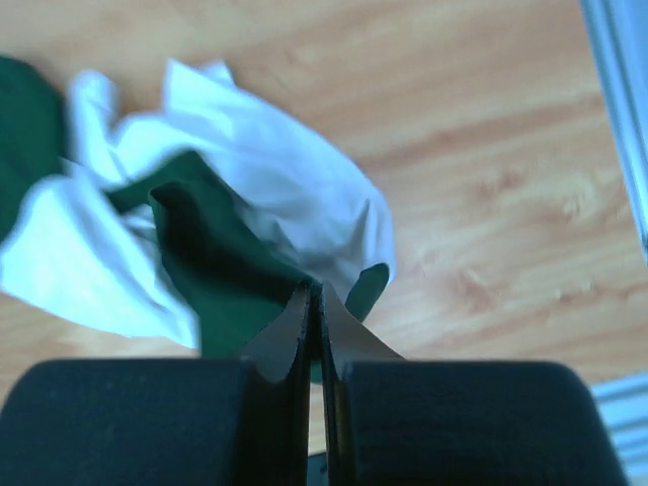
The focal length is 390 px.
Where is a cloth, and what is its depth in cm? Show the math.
Position in the image: (289, 210)
Edge pixels: (195, 346), (198, 70)
Span in pixels = sqrt((198 - 195)^2 + (346 - 70)^2) = 276 px
True span: about 24.2 cm
Distance from the camera = focal length * true span / span in pixels = 390 * 24.2 / 276 = 34.2 cm
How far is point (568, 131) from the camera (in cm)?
35.2
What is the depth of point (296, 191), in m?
0.352
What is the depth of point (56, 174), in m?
0.333
